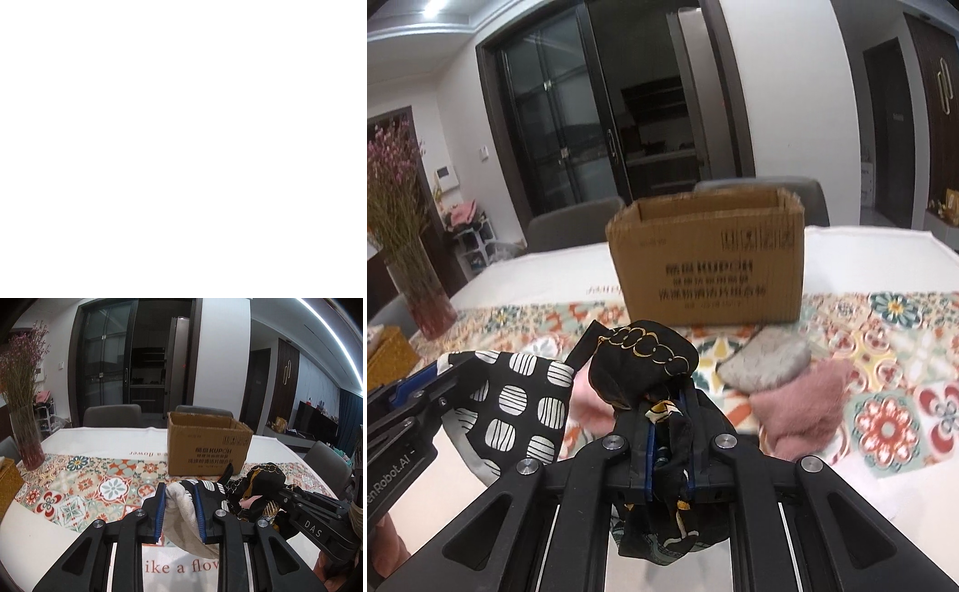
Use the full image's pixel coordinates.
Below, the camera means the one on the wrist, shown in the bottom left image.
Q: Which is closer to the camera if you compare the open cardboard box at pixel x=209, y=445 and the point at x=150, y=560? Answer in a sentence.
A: Between the open cardboard box at pixel x=209, y=445 and the point at x=150, y=560, the one that comes first in depth is the point at x=150, y=560.
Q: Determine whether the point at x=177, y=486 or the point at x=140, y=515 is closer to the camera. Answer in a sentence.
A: Between the point at x=140, y=515 and the point at x=177, y=486, the nearer to the camera turns out to be the point at x=140, y=515.
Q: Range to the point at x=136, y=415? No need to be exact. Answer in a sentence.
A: In this image, the depth of the point at x=136, y=415 is roughly 0.72 m.
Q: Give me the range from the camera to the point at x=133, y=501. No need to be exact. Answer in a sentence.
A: From where the picture was taken, the point at x=133, y=501 is about 0.30 m away.
